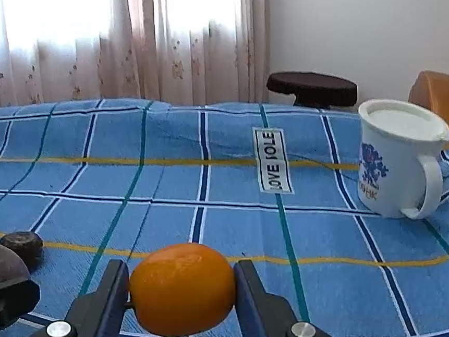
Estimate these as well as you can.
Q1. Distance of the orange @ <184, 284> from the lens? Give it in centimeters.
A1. 10.4 cm

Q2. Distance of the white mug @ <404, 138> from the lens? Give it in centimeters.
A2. 22.4 cm

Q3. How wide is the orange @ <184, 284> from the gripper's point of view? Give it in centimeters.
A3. 3.7 cm

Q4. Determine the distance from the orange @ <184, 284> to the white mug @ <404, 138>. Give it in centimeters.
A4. 24.0 cm

